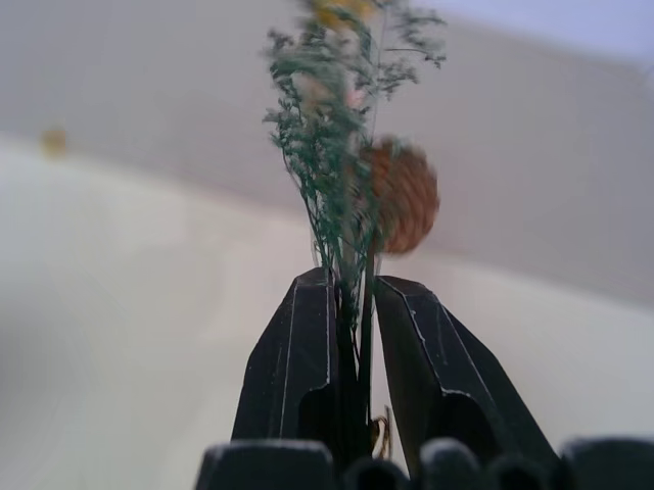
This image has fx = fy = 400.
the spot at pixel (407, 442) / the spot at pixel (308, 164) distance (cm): 7
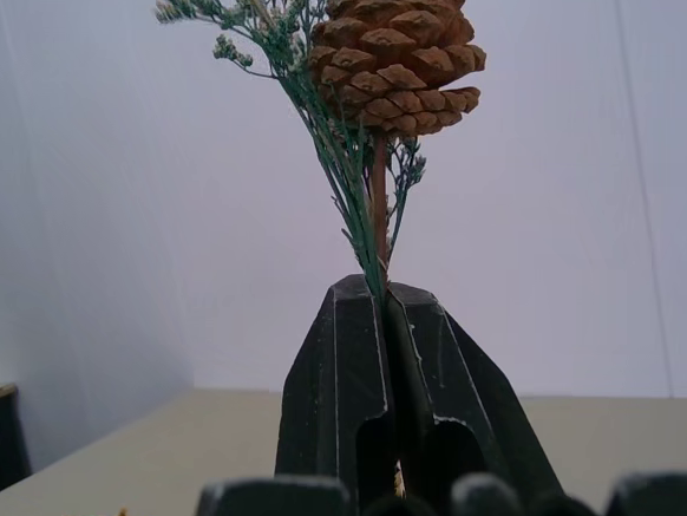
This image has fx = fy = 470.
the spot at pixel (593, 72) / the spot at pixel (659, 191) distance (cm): 16
